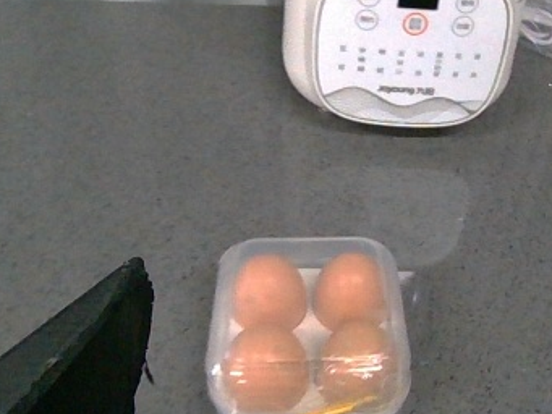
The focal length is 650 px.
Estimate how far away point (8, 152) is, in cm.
51.7
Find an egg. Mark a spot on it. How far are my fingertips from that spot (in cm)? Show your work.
Where the fingertips would meet: pixel (413, 283), depth ~ 10.2 cm
Egg: pixel (269, 295), depth ~ 34.8 cm
Forward = object depth - fingertip depth = 34.8 - 10.2 = 24.6 cm
Right of the fingertips ~ -5.6 cm
Down from the fingertips ~ 5.8 cm
Distance = sqrt(forward**2 + right**2 + down**2) = sqrt(24.6**2 + (-5.6)**2 + 5.8**2) = 25.9 cm
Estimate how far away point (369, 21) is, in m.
0.501
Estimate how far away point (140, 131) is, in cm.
55.4
